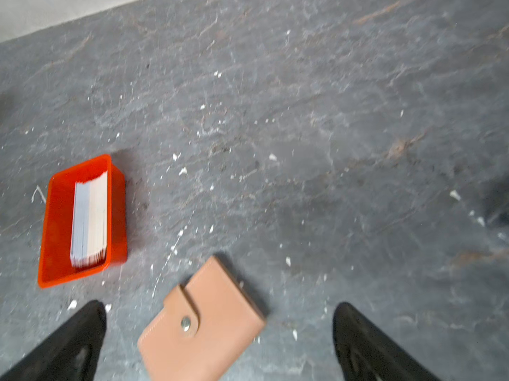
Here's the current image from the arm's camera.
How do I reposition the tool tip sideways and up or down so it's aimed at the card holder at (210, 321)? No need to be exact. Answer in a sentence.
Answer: Centering the claw on the card holder at (210, 321) means moving it 0 inches left and 5 inches down.
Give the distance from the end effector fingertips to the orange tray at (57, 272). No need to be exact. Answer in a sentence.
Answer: Measured from the fingertips, the orange tray at (57, 272) is 10 inches away.
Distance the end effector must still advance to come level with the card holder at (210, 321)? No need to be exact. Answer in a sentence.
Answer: The card holder at (210, 321) lies ahead of the gripper tips, along the gripper axis, by 3 inches.
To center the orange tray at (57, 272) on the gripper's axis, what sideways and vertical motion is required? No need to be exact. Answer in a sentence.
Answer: To line the gripper up with the orange tray at (57, 272) in its own frame, it should move 7 inches left and 5 inches down.
